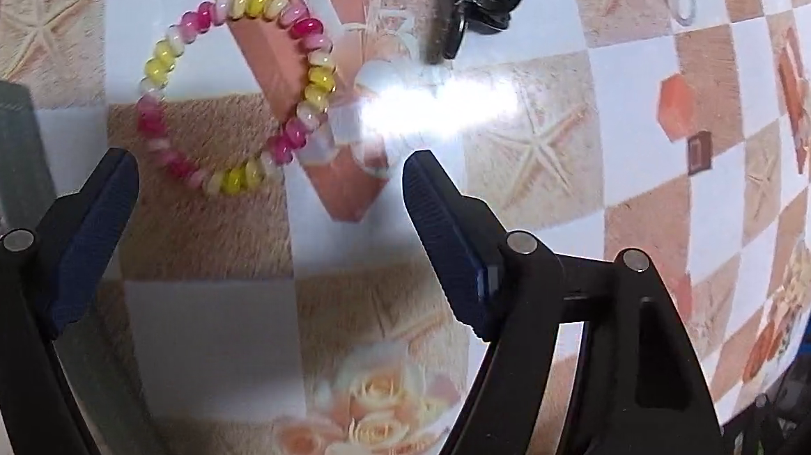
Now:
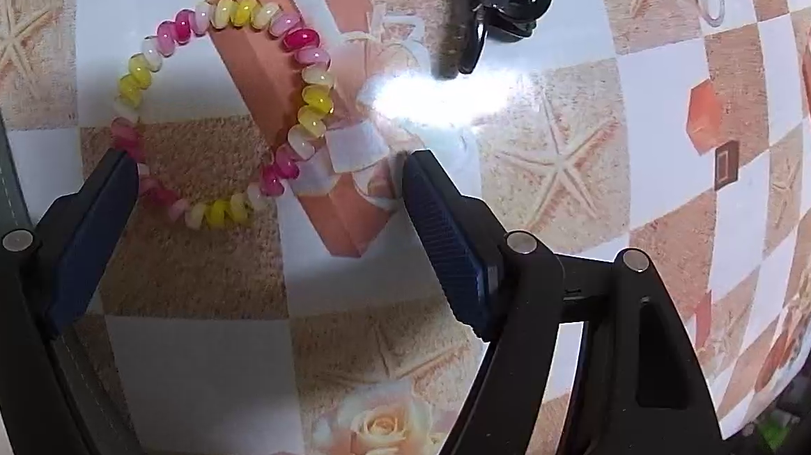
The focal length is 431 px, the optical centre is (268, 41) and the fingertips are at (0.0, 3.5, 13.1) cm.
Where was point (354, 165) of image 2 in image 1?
[352, 138]
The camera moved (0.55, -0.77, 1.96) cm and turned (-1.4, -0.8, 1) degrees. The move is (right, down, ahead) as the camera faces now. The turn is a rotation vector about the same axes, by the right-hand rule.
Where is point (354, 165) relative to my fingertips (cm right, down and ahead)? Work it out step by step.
Match in image 1: (352, 138)
Lens distortion: small
Without the rotation = (352, 138) rotated by (1.4, 0.8, -1) degrees = (359, 126)
Parallax in y = 126 - 165 = -39 px
Pixels from centre = 126 - 41 = 85 px
Depth = (focal length * move down - pixels from centre * move ahead) / parallax = (431 * (-0.77) - 85 * 1.96) / (-39) = (-331.87 - 166.6) / (-39) = -498.47 / (-39) = 12.8 cm
Right of the camera ≈ 2.7 cm
Down from the camera ≈ 3.9 cm
Offset = (right, down, depth) - fingertips = (2.7, 3.9, 12.8) - (0.0, 3.5, 13.1) = (2.7, 0.4, -0.3) cm
Between the fingers? maybe
